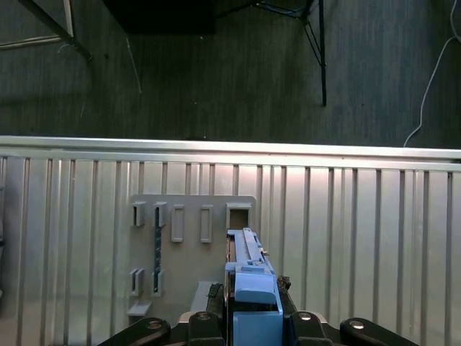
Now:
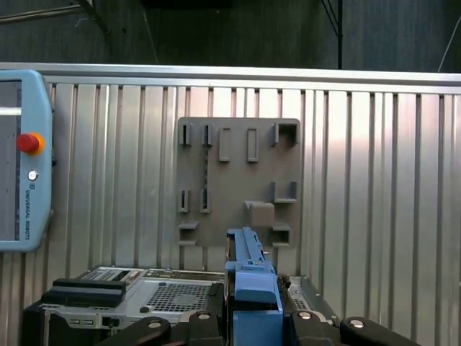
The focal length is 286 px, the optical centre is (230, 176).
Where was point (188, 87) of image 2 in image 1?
[142, 162]
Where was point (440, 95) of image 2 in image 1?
[401, 170]
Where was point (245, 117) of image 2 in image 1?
[199, 194]
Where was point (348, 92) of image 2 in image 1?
[307, 167]
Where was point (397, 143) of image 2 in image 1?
[356, 220]
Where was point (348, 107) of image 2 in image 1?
[307, 183]
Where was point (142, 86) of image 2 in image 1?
[95, 160]
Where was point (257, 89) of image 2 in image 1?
[212, 164]
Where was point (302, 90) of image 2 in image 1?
[259, 165]
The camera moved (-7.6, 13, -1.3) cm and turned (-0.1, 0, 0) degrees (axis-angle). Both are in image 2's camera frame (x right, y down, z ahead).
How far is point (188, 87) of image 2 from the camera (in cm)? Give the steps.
In image 1: (142, 162)
Lens distortion: small
Corrected for the turn = (142, 162) rotated by (0.1, 0, 0) degrees = (142, 161)
Shift in y = 161 - 87 = 74 px
Pixels from centre = 161 - 176 = -15 px
Depth = (focal length × move down - pixels from centre × move ahead) / shift = (286 × 13 - (-15) × (-1.3)) / 74 = (3718 - 19.5) / 74 = 3698.5 / 74 = 50.0 cm
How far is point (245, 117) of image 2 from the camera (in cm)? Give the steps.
In image 1: (199, 194)
Lens distortion: small
Corrected for the turn = (199, 194) rotated by (0.1, 0, 0) degrees = (199, 193)
Shift in y = 193 - 117 = 76 px
Pixels from centre = 193 - 176 = 17 px
Depth = (focal length × move down - pixels from centre × move ahead) / shift = (286 × 13 - 17 × (-1.3)) / 76 = (3718 - (-22.1)) / 76 = 3740.1 / 76 = 49.2 cm
